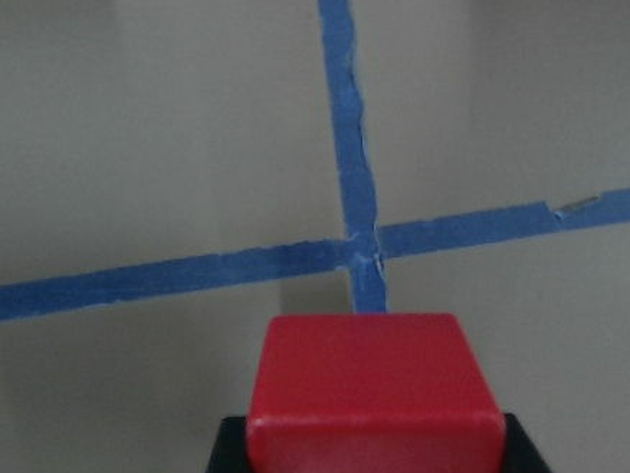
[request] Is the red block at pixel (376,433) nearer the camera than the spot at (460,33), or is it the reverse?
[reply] Going with the red block at pixel (376,433).
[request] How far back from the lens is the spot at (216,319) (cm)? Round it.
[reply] I'd estimate 19 centimetres.
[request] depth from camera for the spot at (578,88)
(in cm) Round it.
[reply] The depth is 19 centimetres.
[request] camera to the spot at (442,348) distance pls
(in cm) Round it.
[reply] Approximately 16 centimetres.
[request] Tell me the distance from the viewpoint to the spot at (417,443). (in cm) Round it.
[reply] 14 centimetres.
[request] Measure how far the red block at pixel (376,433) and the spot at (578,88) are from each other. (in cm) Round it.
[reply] Close to 11 centimetres.
